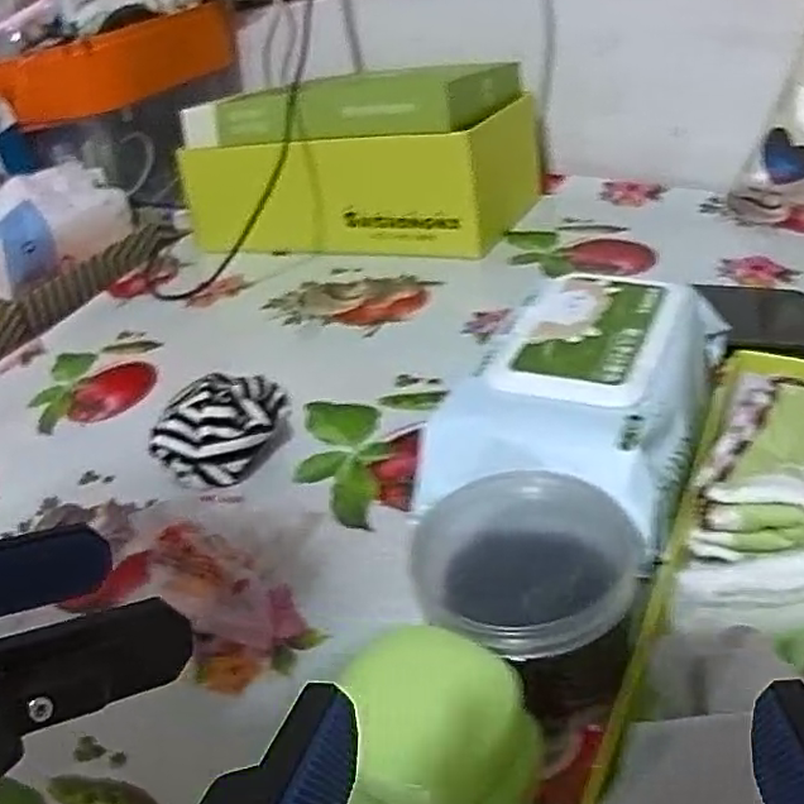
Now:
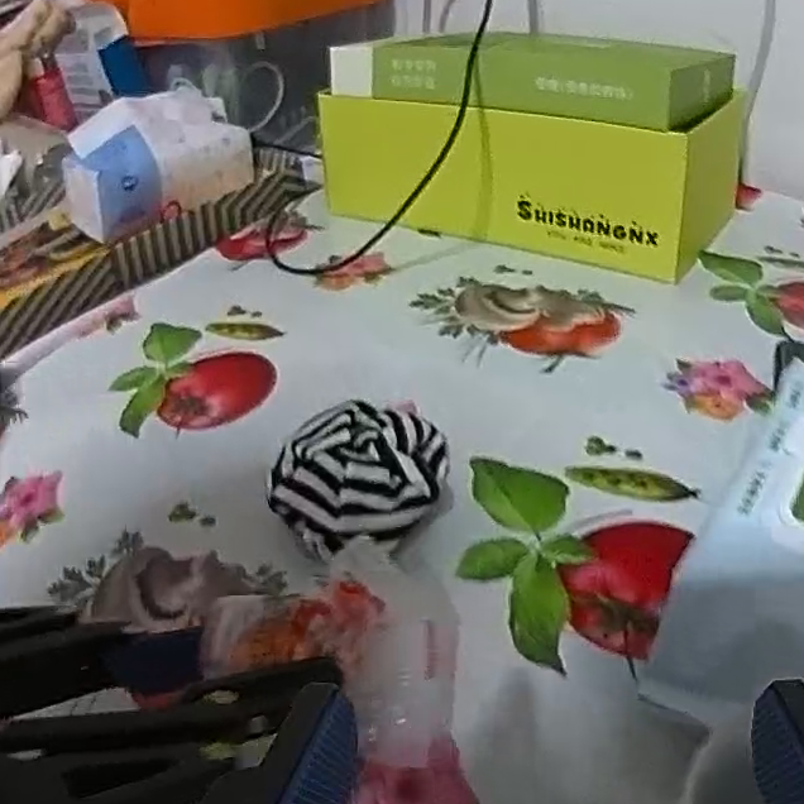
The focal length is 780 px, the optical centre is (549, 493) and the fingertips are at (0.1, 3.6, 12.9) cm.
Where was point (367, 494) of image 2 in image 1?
[219, 428]
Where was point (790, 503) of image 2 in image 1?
[509, 362]
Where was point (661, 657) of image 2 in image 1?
[425, 488]
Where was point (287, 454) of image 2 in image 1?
[162, 416]
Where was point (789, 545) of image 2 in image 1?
[506, 389]
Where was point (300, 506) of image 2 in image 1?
[171, 446]
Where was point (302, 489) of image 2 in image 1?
[171, 433]
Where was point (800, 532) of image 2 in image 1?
[515, 379]
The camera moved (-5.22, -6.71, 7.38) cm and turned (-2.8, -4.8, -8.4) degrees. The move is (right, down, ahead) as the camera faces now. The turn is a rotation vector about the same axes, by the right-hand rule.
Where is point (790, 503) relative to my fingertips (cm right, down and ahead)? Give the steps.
Same point in image 1: (509, 362)
Lens distortion: small
Without the rotation = (509, 362) rotated by (2.8, 4.8, 8.4) degrees = (597, 323)
Shift in x = 597 - 790 = -193 px
Pixels from centre = 597 - 549 = 48 px
Depth = (focal length × move right - pixels from centre × move ahead) / shift = (780 × (-5.22) - 48 × 7.38) / (-193) = (-4071.6 - 354.24) / (-193) = -4425.84 / (-193) = 22.9 cm
Right of the camera ≈ 7.3 cm
Down from the camera ≈ 0.3 cm
Offset = (right, down, depth) - fingertips = (7.3, 0.3, 22.9) - (0.1, 3.6, 12.9) = (7.2, -3.3, 10.0) cm
Would the fingertips close on that exact spot? no
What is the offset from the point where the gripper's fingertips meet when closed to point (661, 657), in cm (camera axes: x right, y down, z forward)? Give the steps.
Same point in image 1: (425, 488)
Lens distortion: small
Without the rotation = (425, 488) rotated by (2.8, 4.8, 8.4) degrees = (496, 437)
Shift in y = 437 - 657 = -220 px
Pixels from centre = 437 - 493 = -56 px
Depth = (focal length × move down - pixels from centre × move ahead) / shift = (780 × (-6.71) - (-56) × 7.38) / (-220) = (-5233.8 - (-413.28)) / (-220) = -4820.52 / (-220) = 21.9 cm
Right of the camera = (x - centre x) × depth / focal length = (661 - 549) × 21.9 / 780 = 3.1 cm
Down from the camera = (y - centre y) × depth / focal length = (657 - 493) × 21.9 / 780 = 4.6 cm
Offset = (right, down, depth) - fingertips = (3.1, 4.6, 21.9) - (0.1, 3.6, 12.9) = (3.0, 1.0, 9.0) cm
Would the fingertips close on that exact spot? no
